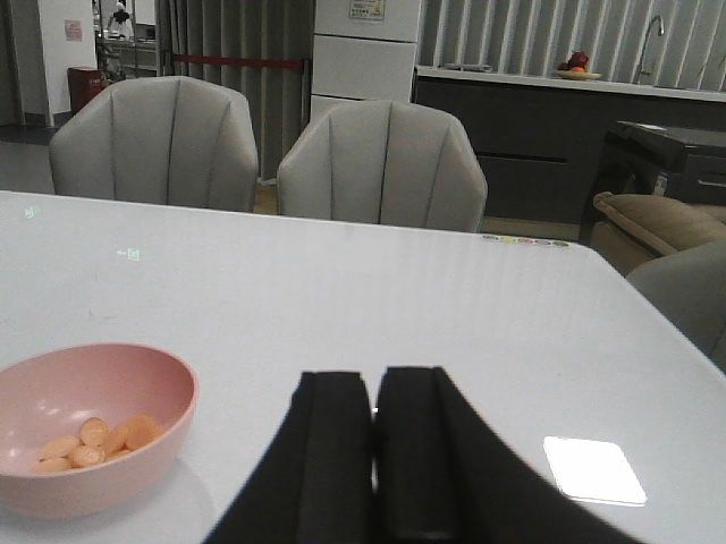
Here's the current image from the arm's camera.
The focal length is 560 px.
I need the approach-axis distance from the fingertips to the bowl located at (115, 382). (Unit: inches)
9.2

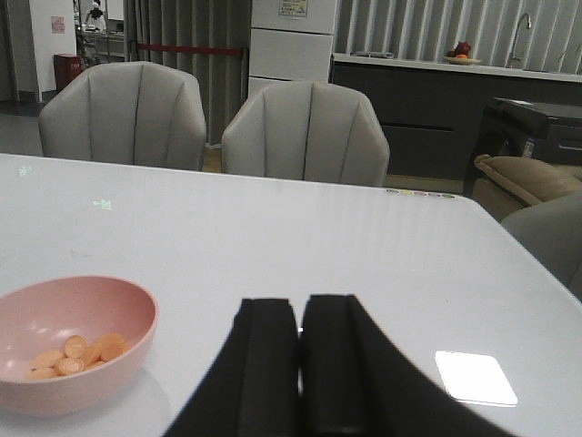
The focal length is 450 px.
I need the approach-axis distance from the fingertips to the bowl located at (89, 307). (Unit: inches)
9.2

